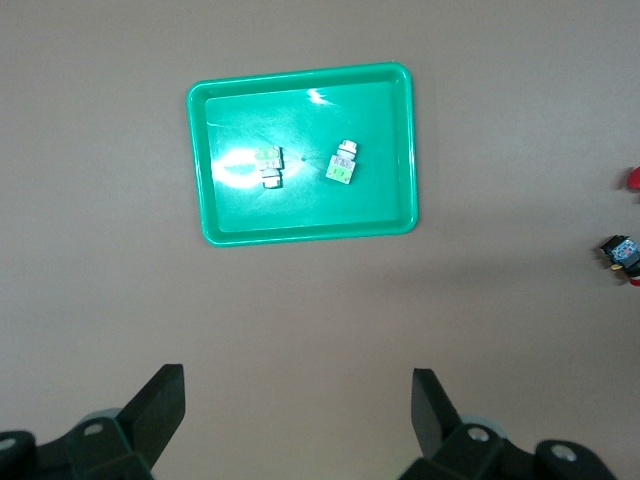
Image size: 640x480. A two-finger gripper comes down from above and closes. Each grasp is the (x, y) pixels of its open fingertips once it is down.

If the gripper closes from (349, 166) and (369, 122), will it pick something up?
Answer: No

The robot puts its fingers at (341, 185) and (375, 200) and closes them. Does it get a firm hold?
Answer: No

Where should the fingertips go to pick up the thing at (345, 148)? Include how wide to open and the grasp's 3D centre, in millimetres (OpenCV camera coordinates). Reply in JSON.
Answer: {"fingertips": [[326, 155], [360, 167]], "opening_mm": 57, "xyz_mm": [31, -128, 602]}

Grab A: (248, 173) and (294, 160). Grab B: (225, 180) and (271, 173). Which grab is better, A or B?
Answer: A

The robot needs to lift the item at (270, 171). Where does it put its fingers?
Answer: [[253, 170], [289, 164]]

